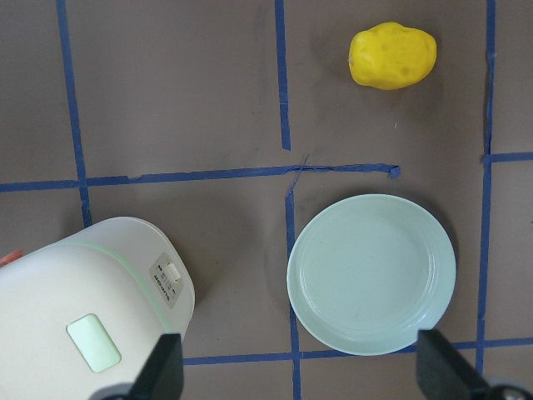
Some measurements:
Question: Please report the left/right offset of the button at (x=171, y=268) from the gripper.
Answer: left: 11.4 centimetres

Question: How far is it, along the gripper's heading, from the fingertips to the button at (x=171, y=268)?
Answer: roughly 23.8 centimetres

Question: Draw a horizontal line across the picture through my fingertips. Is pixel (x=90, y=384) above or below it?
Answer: below

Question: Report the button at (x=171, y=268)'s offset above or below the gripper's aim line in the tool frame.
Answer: down: 3.5 centimetres

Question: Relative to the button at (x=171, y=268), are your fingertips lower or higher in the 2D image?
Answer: lower

